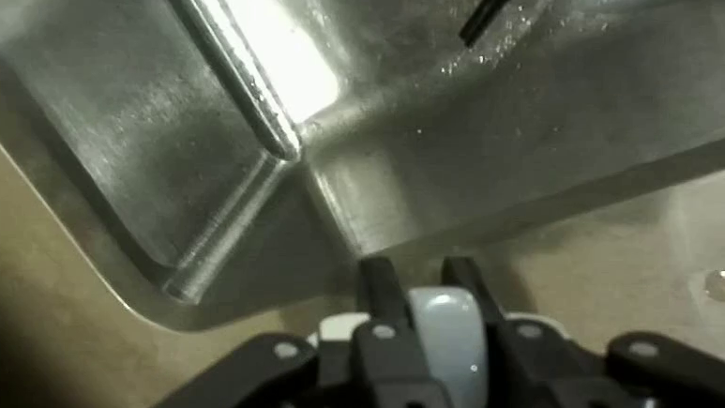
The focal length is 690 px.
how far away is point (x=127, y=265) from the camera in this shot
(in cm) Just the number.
31.1

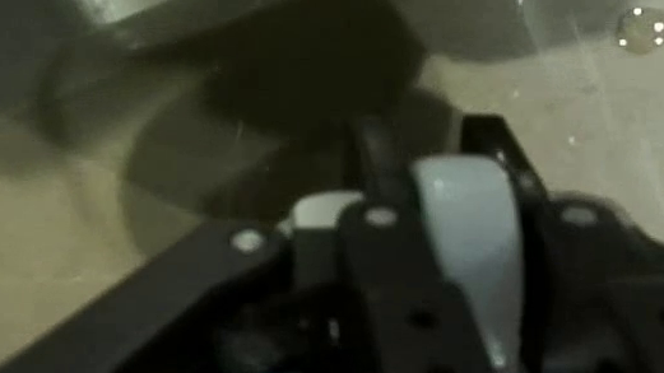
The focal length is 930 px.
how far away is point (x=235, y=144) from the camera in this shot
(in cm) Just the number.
23.2

